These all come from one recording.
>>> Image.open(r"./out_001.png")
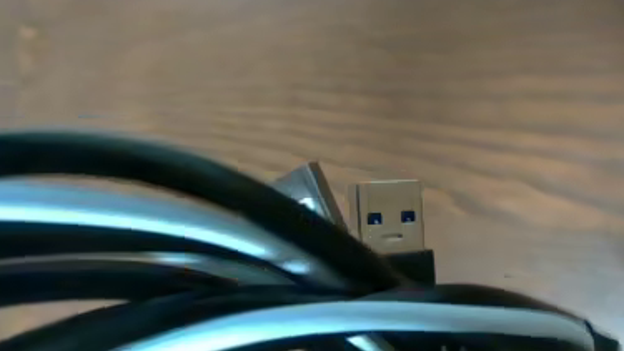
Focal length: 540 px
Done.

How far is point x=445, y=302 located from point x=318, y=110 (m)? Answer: About 0.299 m.
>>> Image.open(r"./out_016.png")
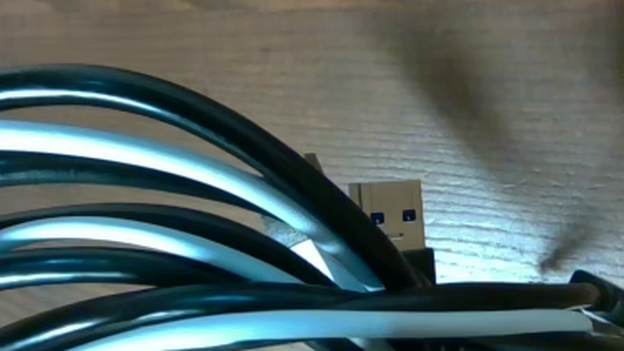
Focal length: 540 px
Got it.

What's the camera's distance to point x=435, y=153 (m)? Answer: About 0.206 m.
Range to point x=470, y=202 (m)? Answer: About 0.201 m.
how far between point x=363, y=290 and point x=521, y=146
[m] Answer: About 0.128 m.
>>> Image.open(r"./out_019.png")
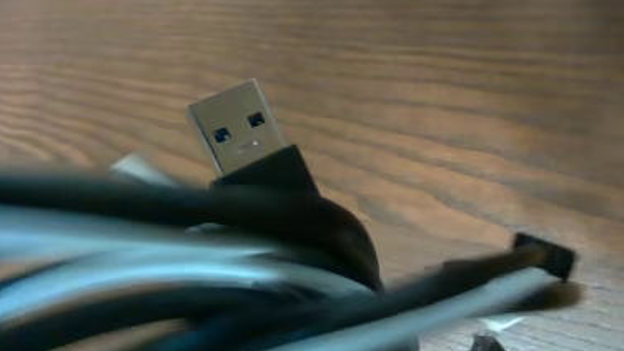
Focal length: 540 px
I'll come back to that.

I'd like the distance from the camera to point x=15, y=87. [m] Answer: About 0.532 m.
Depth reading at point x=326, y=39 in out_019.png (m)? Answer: About 0.317 m.
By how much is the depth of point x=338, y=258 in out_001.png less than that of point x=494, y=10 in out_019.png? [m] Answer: 0.169 m.
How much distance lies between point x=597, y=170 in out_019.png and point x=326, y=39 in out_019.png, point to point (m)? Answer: About 0.169 m.
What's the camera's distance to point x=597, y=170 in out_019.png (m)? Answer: About 0.215 m.
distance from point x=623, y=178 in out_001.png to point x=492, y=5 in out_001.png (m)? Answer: About 0.114 m.
